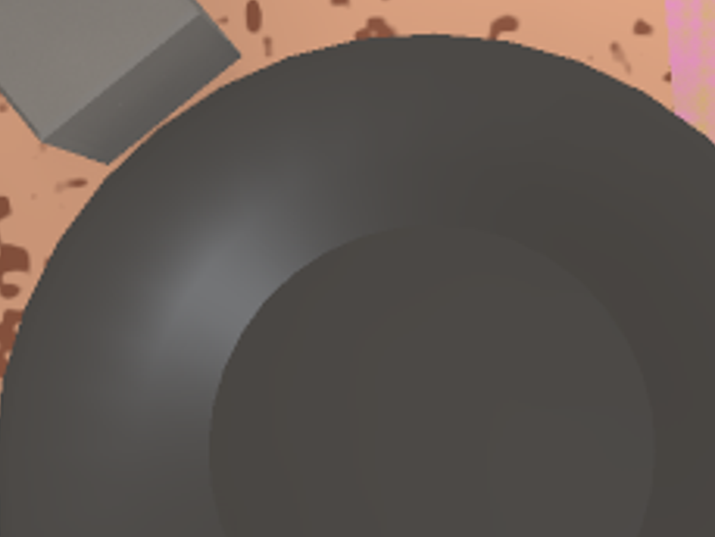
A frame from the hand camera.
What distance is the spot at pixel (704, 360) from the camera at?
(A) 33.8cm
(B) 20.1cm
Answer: B
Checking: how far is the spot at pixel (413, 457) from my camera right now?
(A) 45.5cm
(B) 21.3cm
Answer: B
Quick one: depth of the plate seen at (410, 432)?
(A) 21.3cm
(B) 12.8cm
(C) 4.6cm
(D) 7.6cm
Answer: A
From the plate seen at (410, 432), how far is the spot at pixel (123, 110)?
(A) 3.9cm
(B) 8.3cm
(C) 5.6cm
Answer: B
